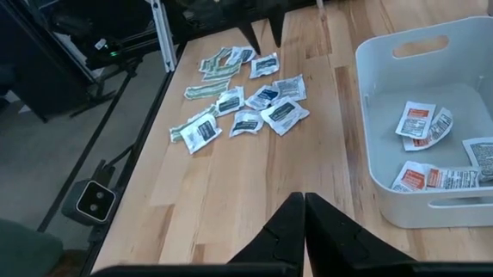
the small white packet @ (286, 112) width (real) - 5.1cm
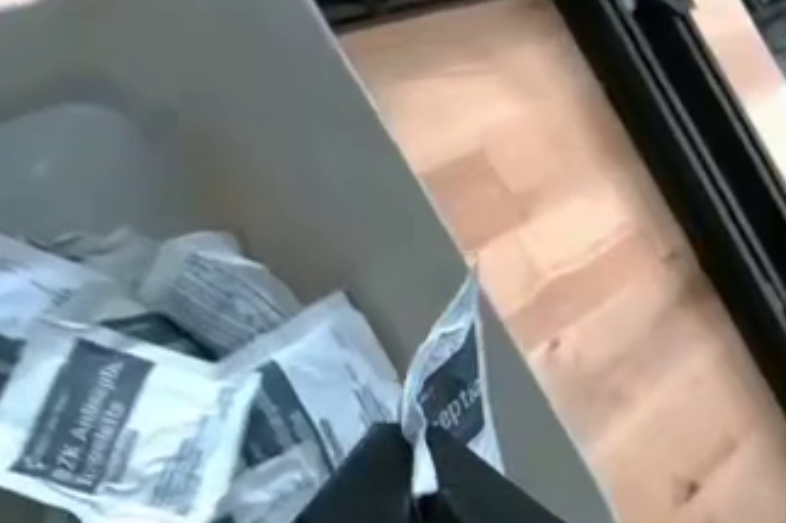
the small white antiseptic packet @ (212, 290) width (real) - 2.4cm
